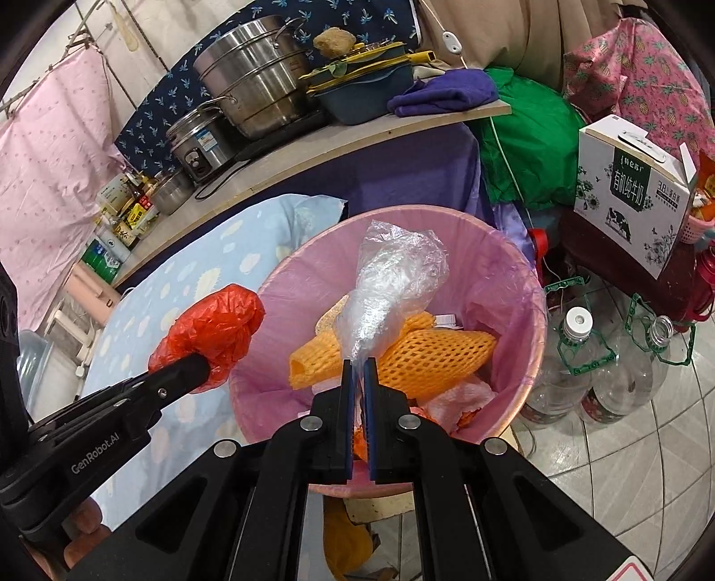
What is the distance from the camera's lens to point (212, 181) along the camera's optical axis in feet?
2.445

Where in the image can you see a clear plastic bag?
(393,277)

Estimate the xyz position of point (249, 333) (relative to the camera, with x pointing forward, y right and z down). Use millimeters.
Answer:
(142, -60, 18)

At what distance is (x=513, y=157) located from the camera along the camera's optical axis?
1.555 ft

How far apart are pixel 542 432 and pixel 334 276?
801 millimetres

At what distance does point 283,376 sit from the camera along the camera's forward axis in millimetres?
248

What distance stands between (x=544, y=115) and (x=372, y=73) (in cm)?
38.6

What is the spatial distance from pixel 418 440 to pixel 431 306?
27.2 centimetres

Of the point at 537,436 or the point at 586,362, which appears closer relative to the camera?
the point at 586,362

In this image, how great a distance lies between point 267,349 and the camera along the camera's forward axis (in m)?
0.249

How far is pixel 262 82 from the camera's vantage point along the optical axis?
1.572ft

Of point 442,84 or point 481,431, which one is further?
point 442,84

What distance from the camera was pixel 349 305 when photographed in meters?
0.136

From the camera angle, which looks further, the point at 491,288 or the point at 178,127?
the point at 178,127

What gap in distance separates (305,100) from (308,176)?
25.9 centimetres

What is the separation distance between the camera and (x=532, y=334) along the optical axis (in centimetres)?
13.7

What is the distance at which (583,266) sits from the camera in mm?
485

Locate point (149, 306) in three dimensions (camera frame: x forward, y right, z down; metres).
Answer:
(0.444, -0.427, 0.012)
